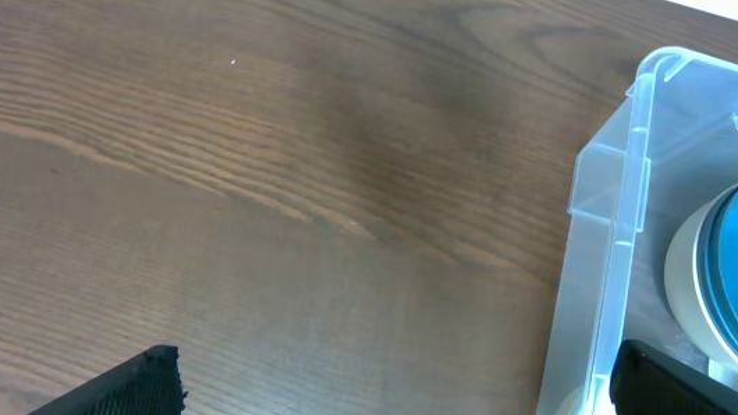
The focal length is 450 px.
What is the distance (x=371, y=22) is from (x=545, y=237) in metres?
0.273

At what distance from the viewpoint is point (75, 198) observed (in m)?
0.397

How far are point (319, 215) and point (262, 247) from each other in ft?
0.184

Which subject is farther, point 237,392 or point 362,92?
point 362,92

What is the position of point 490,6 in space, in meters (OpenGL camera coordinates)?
(0.130, 0.214, -0.474)

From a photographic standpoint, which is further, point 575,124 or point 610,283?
point 575,124

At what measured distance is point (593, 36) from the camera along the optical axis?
0.469 metres

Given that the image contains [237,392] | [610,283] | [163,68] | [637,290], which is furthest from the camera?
[163,68]

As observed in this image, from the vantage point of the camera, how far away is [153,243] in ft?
1.277

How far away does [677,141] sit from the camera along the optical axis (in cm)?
38.2

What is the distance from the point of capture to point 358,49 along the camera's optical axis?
0.451m

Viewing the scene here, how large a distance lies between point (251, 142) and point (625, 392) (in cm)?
37.9

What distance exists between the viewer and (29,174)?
0.401 meters

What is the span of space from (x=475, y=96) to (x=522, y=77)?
5.6cm

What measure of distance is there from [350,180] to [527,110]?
0.621ft

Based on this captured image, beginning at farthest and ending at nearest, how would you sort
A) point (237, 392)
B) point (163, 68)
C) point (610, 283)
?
1. point (163, 68)
2. point (237, 392)
3. point (610, 283)

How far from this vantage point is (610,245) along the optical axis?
0.871 ft

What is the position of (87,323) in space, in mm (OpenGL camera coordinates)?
(-226, -93, -369)

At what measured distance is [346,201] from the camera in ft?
1.335

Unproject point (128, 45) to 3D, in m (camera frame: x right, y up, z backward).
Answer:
(-0.230, 0.156, -0.441)

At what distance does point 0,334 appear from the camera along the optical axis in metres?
0.364

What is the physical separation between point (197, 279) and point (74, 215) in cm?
12.1

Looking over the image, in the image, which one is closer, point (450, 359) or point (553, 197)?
point (450, 359)
